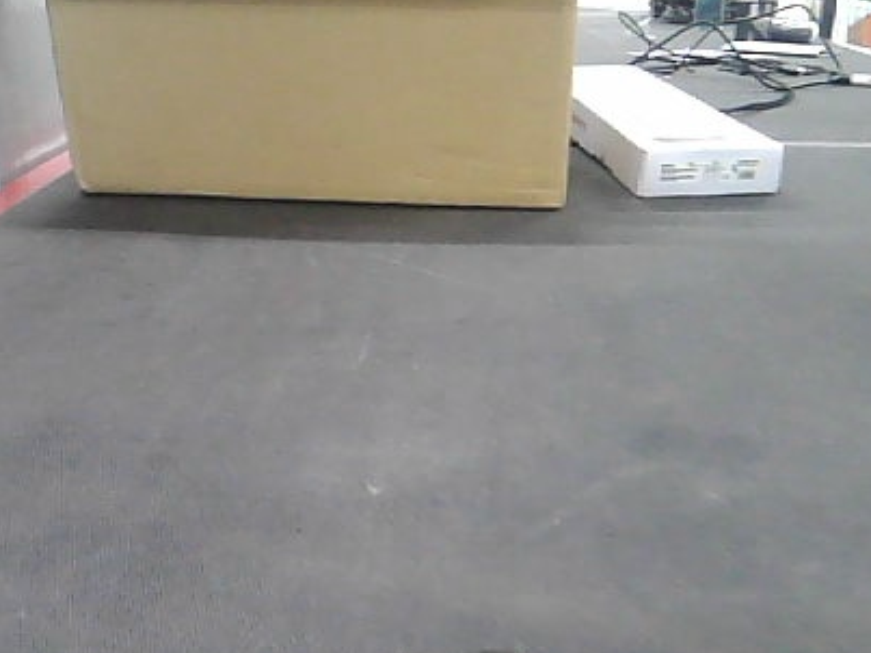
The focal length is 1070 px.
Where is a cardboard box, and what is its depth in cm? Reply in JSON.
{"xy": [318, 100], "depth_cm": 95.7}
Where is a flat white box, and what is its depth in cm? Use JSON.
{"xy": [675, 141], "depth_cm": 105.0}
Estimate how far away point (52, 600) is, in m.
0.421
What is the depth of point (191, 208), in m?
0.983
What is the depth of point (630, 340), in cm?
68.7
